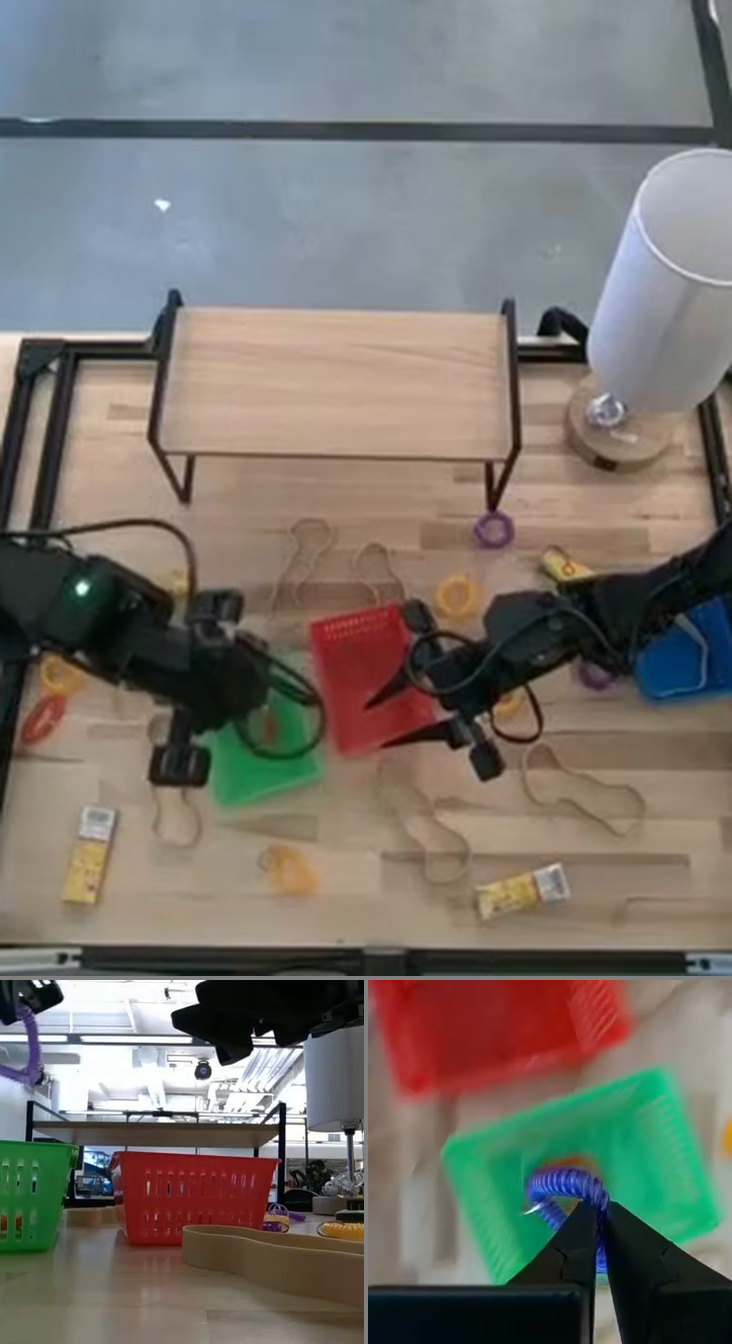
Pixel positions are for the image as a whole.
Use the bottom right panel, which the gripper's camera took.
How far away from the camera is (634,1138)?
0.26m

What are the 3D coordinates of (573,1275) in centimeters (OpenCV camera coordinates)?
(0.5, 2.2, 6.2)

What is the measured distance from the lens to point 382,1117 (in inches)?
10.25

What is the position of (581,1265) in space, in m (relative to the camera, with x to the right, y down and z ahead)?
(0.006, 0.021, 0.065)

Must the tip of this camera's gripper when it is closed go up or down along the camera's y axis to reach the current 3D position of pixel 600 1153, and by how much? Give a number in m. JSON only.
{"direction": "up", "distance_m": 0.027}

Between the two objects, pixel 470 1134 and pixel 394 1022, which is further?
pixel 394 1022

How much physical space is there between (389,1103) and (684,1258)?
0.26m

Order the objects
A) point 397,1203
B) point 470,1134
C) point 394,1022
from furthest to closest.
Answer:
point 397,1203
point 394,1022
point 470,1134

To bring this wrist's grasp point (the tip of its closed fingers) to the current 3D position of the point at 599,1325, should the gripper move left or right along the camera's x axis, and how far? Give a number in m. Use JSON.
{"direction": "right", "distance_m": 0.024}

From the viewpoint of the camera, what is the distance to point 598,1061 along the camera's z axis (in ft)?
0.87

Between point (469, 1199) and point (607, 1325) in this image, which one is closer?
point (469, 1199)

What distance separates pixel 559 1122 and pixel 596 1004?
0.09 m

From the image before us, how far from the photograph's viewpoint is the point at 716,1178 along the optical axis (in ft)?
0.86

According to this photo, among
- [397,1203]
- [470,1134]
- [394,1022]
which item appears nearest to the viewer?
[470,1134]

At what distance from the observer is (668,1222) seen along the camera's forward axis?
23.6cm

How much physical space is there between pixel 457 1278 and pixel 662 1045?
25.1 cm

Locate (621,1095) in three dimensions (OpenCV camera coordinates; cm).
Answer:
(4.9, -4.6, 22.4)

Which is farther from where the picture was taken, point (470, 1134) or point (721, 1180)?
point (721, 1180)

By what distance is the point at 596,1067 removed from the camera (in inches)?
10.46

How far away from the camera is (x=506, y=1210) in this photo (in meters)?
0.26

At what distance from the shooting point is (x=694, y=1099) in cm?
26.6

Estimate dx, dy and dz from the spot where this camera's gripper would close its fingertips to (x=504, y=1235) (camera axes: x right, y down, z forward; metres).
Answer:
(-0.049, 0.034, 0.135)

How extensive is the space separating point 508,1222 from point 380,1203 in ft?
0.33

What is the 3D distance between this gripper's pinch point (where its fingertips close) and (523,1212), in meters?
0.15

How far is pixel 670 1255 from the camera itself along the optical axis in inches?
2.69

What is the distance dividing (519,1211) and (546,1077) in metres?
0.11

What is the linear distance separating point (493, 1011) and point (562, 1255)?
244mm
